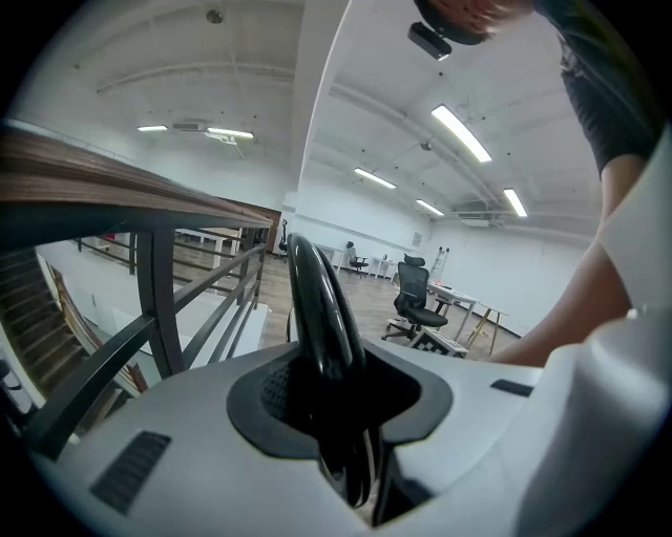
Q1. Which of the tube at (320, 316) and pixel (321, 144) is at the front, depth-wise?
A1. The tube at (320, 316) is nearer.

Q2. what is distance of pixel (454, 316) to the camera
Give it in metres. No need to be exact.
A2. Somewhere near 3.34 metres.

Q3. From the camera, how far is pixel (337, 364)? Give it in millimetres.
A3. Around 92 millimetres.

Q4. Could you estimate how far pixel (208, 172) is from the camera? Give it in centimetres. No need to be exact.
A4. It's 372 centimetres away.

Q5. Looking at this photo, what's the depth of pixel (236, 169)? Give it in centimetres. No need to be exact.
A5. About 397 centimetres from the camera.

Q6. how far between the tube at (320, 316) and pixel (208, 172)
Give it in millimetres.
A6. approx 6124 millimetres

